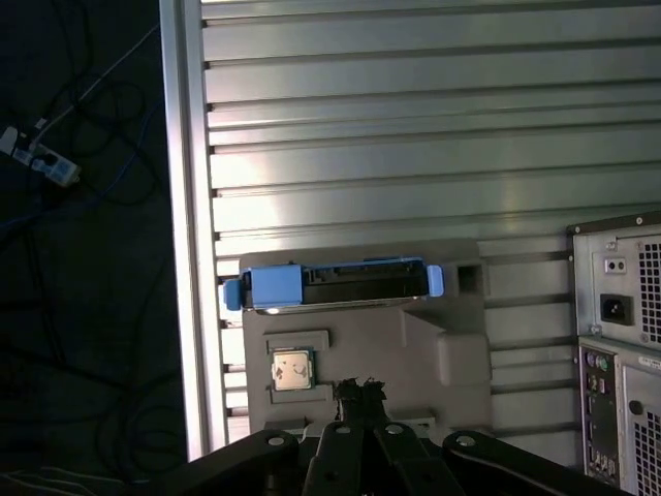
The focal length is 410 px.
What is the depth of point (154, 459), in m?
1.160
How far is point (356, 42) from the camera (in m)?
0.379
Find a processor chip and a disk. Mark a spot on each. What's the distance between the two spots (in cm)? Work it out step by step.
Processor chip: pixel (291, 368), depth ≈ 34.8 cm
Disk: pixel (336, 286), depth ≈ 21.7 cm
Gap in the image plane ≈ 8.8 cm
Depth gap = 34.8 - 21.7 = 13.1 cm
Distance = √(gap in the image plane² + depth gap²) = √(8.8² + 13.1²) = 15.8 cm
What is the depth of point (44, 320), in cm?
114.9
